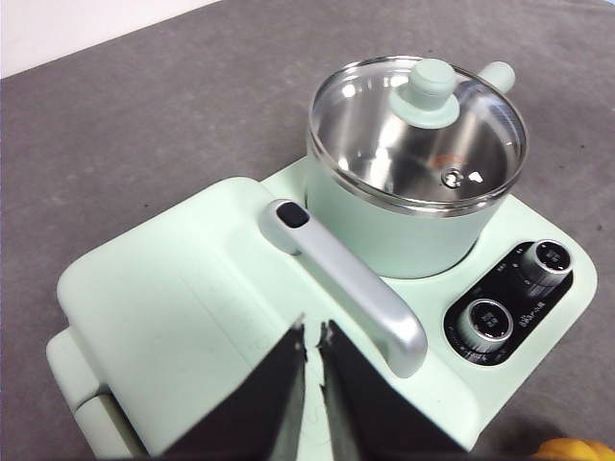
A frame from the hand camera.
### How far sideways must you move the gripper to be aligned with the chrome handle seen at (351, 282) in cm? Answer in JSON. Use signs: + is right.
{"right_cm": 2.2}

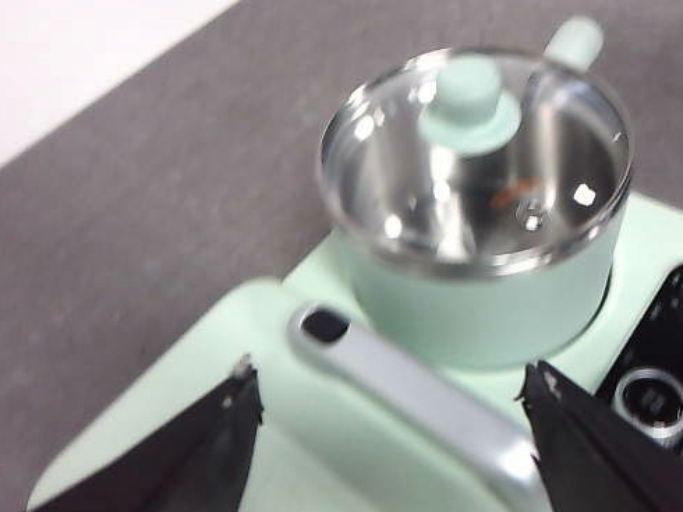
### How far sideways must you move the gripper to be aligned with the flat griddle cover seen at (358, 498) in cm? Answer in JSON. Count right as positive.
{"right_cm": -1.5}

